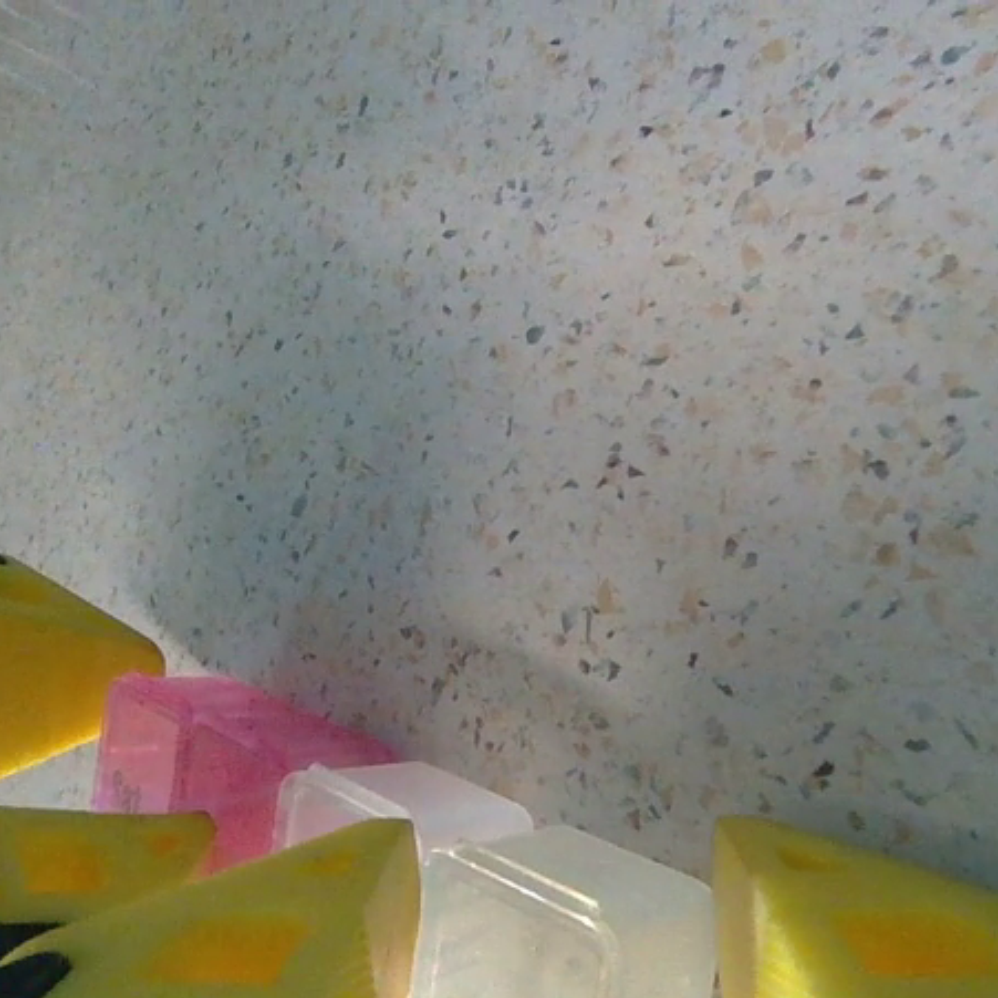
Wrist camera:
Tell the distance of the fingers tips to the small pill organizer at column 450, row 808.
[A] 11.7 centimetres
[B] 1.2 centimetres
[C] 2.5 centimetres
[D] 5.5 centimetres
[C]
